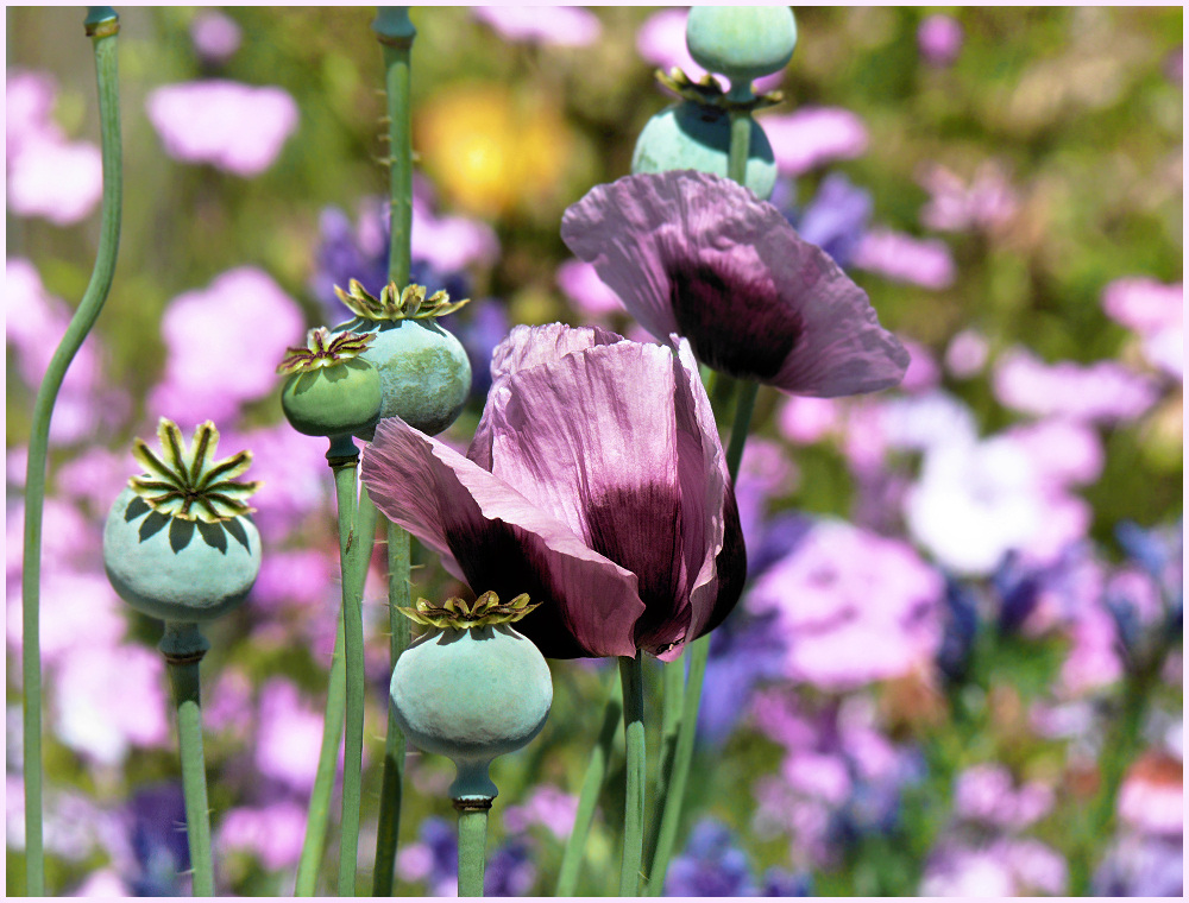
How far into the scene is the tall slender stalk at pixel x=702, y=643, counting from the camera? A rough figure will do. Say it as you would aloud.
Fifty centimetres.
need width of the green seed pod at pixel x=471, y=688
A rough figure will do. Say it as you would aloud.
Three centimetres.
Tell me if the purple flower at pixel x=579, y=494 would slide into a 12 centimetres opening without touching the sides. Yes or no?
Yes.
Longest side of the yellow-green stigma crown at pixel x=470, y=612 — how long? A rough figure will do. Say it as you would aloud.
Three centimetres.
